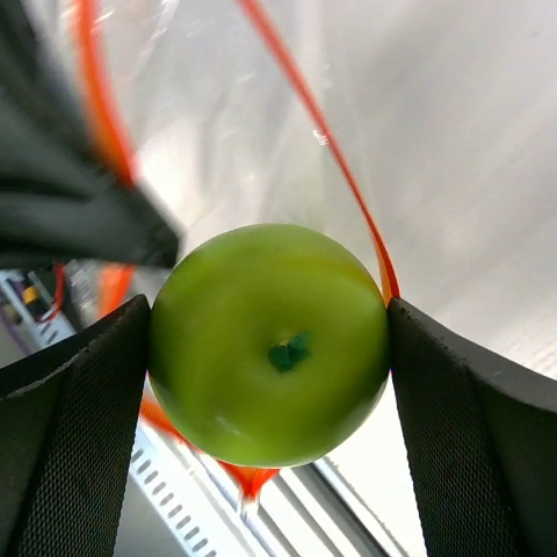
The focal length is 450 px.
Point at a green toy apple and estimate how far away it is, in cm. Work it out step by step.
Position in the image: (268, 359)
Opposite edges: (268, 224), (268, 467)
Size in the image = 467 - 224 = 243 px
Real size ≈ 7.0 cm
Depth = focal length · real size / size in the image = 450 · 7.0 / 243 = 13.0 cm
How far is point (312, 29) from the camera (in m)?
0.31
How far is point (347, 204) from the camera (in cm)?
31.4
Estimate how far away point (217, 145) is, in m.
0.35
